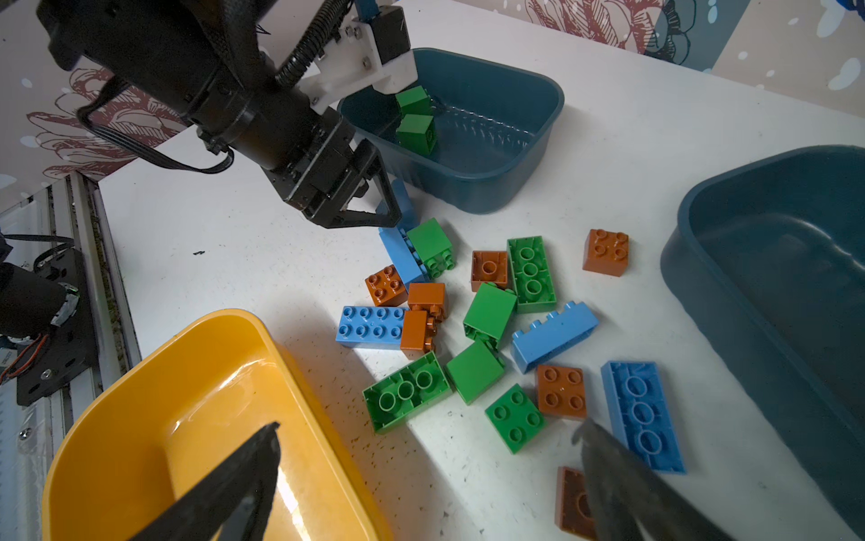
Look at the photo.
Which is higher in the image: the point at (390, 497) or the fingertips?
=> the fingertips
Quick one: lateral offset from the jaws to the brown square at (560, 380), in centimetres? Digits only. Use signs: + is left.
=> -9.7
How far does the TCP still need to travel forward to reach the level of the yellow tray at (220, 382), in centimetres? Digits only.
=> 14.6
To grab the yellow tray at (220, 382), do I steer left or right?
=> left
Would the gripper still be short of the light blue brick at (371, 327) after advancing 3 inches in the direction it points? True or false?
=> true
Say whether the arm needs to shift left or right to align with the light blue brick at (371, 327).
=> left
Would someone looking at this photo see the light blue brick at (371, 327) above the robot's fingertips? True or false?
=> true
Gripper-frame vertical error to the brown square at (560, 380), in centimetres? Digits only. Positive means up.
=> -8.3
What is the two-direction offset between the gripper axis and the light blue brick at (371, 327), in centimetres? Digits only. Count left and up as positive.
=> 5.1, -8.1
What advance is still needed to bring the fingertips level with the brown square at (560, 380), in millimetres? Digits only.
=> 101
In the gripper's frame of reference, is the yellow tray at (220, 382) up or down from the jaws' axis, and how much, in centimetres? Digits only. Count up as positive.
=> -12.9
